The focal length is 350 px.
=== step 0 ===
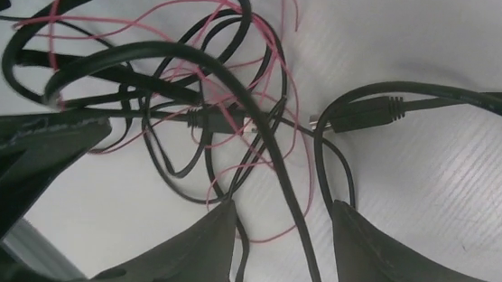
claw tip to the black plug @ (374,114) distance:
84 mm
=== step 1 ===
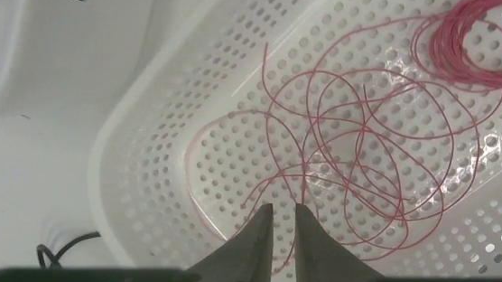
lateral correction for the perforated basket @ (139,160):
left
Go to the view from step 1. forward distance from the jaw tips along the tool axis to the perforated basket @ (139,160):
99 mm
